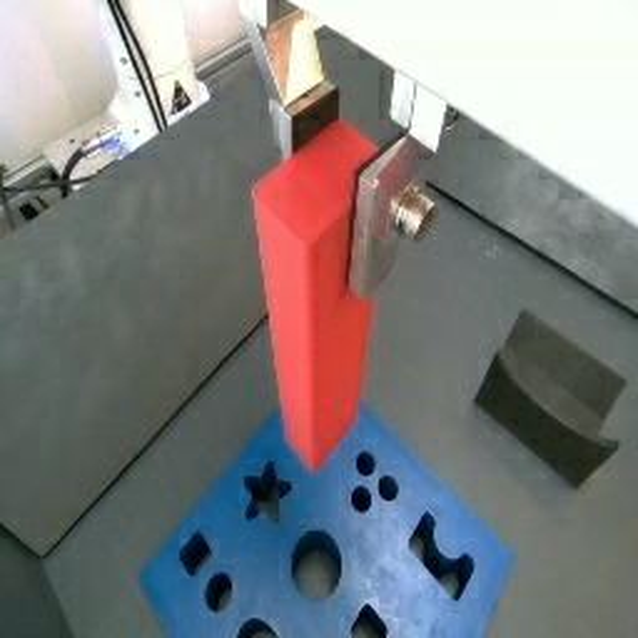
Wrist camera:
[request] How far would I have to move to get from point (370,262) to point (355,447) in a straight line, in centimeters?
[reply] 26.9 centimeters.
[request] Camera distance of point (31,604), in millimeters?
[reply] 337 millimeters.
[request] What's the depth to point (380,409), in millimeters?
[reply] 454 millimeters.
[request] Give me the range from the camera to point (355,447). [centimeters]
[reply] 37.9 centimeters.
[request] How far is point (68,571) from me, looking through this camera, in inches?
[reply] 14.8 inches.
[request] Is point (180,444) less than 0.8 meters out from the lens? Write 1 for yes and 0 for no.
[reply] 1
